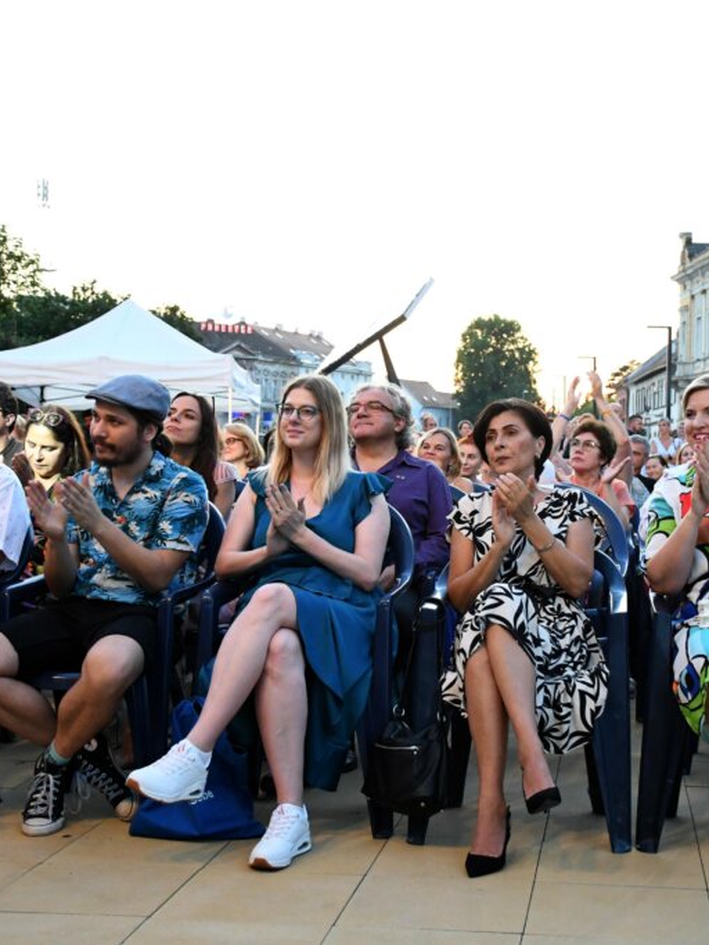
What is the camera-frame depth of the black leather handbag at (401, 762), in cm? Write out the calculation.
Edges: (403, 717), (404, 814)
Real size across the line of sight ≈ 30.7 cm
Apparent size = √((404 - 403)² + (814 - 717)²) = 97 px
Focal length ≈ 1240 px
Depth = focal length · real size / apparent size = 1240 · 30.7 / 97 = 392.5 cm
